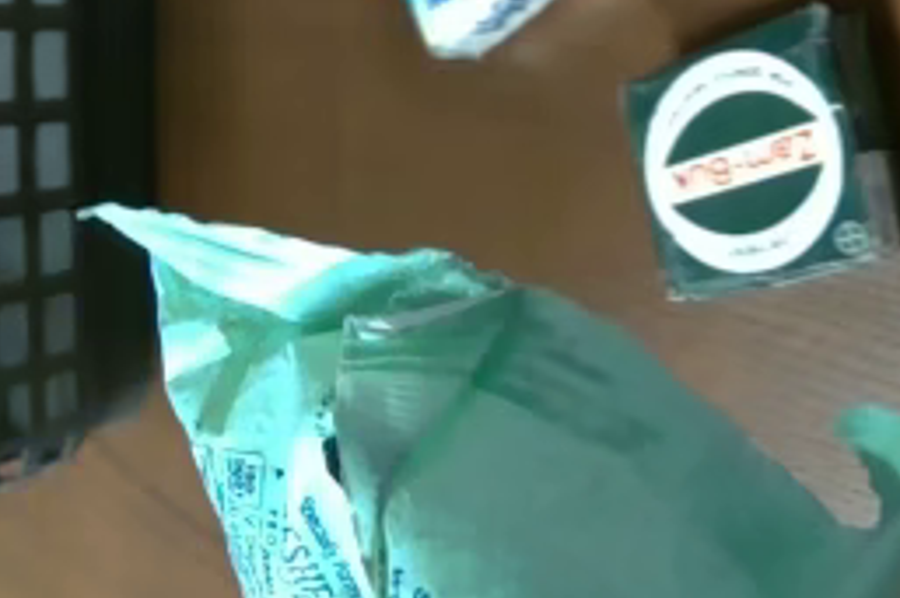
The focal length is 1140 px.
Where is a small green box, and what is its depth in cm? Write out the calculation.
Position in the image: (761, 145)
Opposite edges: (736, 36), (791, 278)
Span in the image = sqrt((791 - 736)**2 + (278 - 36)**2) = 248 px
Physical span ~ 6.2 cm
Distance = focal length * physical span / span in the image = 1140 * 6.2 / 248 = 28.5 cm
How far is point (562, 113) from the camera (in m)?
0.356
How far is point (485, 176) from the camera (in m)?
0.381
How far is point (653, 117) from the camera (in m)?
0.304
